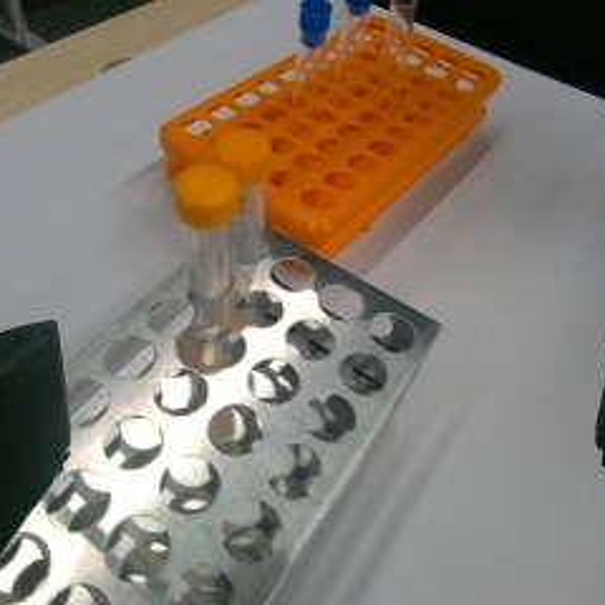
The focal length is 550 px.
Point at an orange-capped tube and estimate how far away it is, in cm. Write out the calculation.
Pixel: (205, 205)
Opposite edges: (175, 196), (238, 196)
Apparent size = 238 - 175 = 63 px
Physical size ≈ 2.0 cm
Distance = focal length * physical size / apparent size = 550 * 2.0 / 63 = 17.5 cm
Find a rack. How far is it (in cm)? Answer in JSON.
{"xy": [253, 417], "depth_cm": 18.7}
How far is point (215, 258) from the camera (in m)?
0.196
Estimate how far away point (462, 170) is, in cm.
40.7
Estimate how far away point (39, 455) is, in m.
0.078
